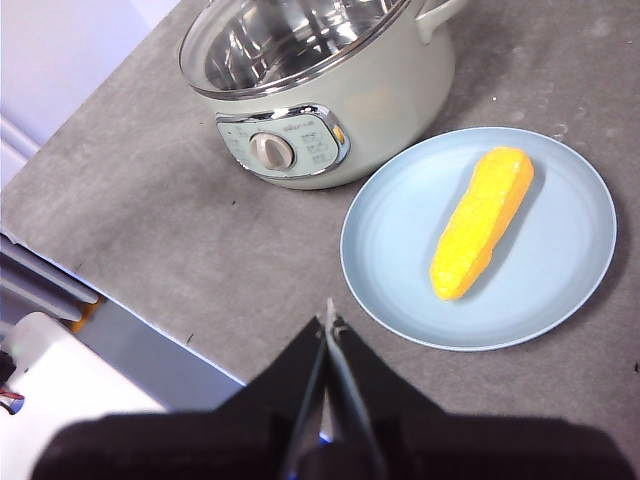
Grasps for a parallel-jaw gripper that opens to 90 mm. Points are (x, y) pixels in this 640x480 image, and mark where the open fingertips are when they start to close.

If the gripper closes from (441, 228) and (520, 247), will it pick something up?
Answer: Yes

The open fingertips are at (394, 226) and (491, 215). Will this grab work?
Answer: No

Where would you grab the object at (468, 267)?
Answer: [[445, 217], [532, 234]]

